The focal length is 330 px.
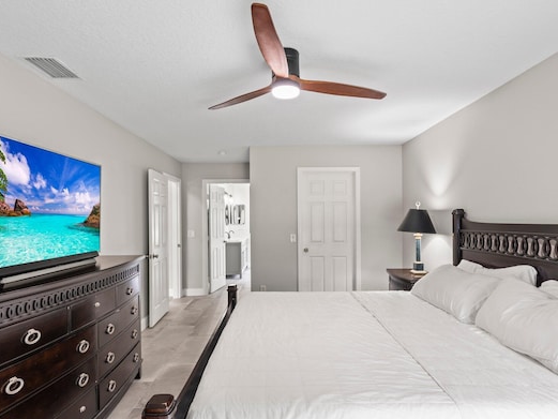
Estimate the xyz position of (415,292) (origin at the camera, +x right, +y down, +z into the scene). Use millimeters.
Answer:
(1174, 711, 2833)

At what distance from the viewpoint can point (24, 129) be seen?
2.28 metres

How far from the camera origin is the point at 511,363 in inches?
60.3

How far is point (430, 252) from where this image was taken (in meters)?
3.91

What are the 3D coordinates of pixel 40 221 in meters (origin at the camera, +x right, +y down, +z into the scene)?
(-1.59, 0.08, 2.23)

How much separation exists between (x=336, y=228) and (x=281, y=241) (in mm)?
834

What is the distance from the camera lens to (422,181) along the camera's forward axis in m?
4.11

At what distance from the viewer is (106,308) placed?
2.33 metres

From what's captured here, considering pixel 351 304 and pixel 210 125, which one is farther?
pixel 210 125

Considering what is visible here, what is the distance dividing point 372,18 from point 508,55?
1055 mm

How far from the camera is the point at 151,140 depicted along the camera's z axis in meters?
4.37

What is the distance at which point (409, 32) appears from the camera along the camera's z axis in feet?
6.09

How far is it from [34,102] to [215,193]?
3.98m

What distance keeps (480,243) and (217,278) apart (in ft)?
15.0

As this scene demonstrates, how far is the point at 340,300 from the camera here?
8.95 ft

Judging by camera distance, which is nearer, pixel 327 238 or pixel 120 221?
pixel 120 221

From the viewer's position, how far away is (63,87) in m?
2.60

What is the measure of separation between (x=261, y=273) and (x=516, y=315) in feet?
11.2

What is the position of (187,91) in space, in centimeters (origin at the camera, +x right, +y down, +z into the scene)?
(-73, -95, 270)

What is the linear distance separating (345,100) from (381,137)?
5.24 ft

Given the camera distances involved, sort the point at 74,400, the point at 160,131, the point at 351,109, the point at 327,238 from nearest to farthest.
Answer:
the point at 74,400
the point at 351,109
the point at 160,131
the point at 327,238

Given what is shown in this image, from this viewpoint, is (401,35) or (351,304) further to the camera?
(351,304)

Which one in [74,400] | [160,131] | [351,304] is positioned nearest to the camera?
[74,400]
